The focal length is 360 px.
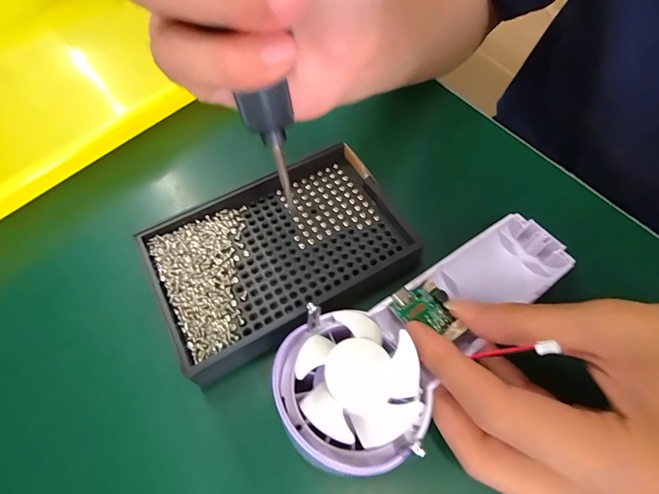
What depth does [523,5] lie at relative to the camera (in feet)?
0.92

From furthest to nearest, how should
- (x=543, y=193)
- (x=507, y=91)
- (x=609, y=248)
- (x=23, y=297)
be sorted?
(x=23, y=297)
(x=507, y=91)
(x=543, y=193)
(x=609, y=248)

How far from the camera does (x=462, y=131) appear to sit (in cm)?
30.0

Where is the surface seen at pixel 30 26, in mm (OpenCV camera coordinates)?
(-278, -205, 333)

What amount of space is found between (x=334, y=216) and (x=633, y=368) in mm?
149

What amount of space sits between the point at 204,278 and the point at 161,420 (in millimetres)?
419

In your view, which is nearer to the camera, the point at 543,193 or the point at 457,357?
the point at 457,357

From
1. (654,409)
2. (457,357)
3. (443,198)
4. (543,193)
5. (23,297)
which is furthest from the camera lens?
(23,297)

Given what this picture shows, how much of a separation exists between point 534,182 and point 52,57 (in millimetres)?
466

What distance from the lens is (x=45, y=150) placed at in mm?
414

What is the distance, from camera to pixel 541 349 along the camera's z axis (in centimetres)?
13.3

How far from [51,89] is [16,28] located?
65mm

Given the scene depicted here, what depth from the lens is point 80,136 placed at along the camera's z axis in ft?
1.42

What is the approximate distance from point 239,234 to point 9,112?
0.35m

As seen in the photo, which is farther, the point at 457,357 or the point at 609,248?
the point at 609,248

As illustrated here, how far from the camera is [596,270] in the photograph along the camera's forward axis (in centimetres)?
23.9

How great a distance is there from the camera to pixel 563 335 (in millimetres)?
136

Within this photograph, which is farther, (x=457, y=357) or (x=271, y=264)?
(x=271, y=264)

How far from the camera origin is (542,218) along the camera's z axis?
10.69 inches

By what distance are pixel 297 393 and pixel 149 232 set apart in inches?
4.85

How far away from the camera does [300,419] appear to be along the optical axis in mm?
140

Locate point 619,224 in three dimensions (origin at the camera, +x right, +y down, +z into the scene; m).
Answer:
(0.194, -0.015, 0.240)

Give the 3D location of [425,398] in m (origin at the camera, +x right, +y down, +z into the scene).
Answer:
(0.039, 0.062, 0.147)
